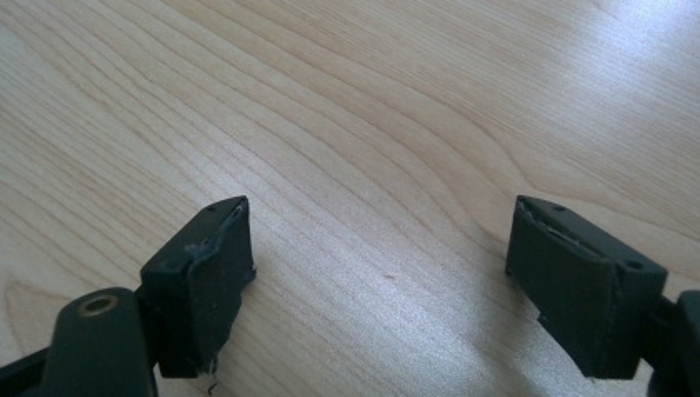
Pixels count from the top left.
(1) Which is the more faraway one, point (319, 326) or point (492, 39)?
Solution: Point (492, 39)
(2) What's the camera's distance to point (219, 130)?
Solution: 13.0 cm
(3) What is the distance between the camera and point (690, 276)?
Solution: 10.5 cm
(4) Relative to the camera, is point (244, 29) nearer than point (30, 227)? (yes/no)
Solution: No
(5) What's the camera depth reading for point (130, 195)?
Solution: 11.7 cm
